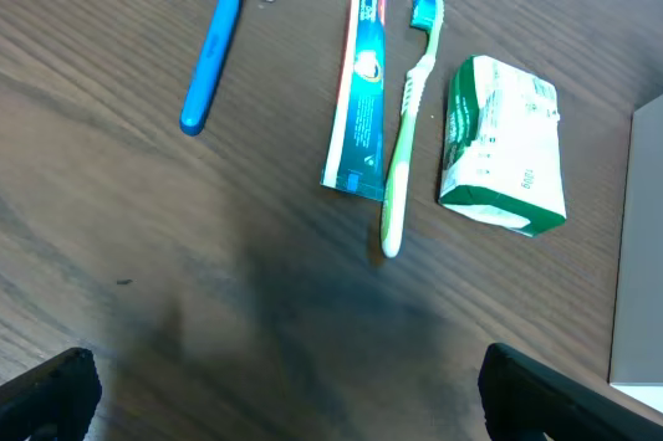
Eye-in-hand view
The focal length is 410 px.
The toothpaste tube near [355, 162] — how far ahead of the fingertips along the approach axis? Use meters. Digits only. 0.122
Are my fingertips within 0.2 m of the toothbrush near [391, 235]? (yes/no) yes
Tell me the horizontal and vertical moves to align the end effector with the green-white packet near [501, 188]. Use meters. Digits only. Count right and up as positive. [+0.103, +0.006]
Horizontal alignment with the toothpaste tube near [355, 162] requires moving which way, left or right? right
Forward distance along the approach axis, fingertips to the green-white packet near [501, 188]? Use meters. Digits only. 0.102
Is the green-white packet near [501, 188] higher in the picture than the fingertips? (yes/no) yes
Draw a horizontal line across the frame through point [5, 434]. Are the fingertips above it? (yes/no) yes
